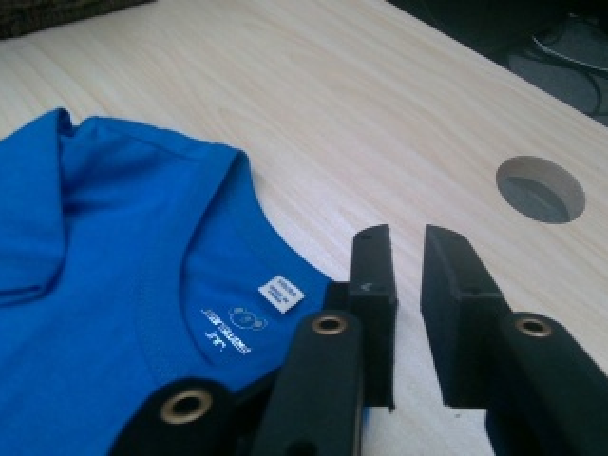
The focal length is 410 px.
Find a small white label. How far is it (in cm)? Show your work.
Pixel: (282, 293)
Edge pixels: (270, 281), (293, 304)
Apparent size = sqrt((293 - 270)^2 + (304 - 281)^2) = 33 px
True size ≈ 1.4 cm
Depth = focal length * true size / apparent size = 410 * 1.4 / 33 = 17.4 cm
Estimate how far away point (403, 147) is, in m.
0.236
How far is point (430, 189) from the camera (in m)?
0.218
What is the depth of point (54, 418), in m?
0.135
